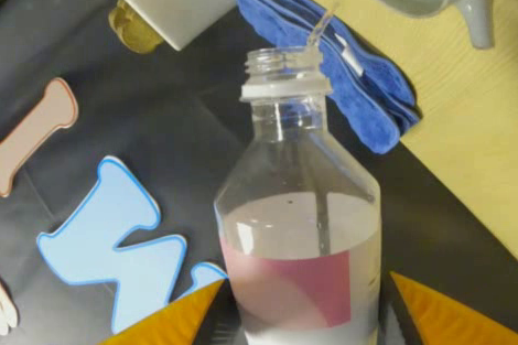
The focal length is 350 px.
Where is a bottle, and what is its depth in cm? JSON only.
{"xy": [299, 245], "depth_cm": 10.1}
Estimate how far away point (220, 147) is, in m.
0.54
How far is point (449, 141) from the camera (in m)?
0.40
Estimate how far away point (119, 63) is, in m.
0.59
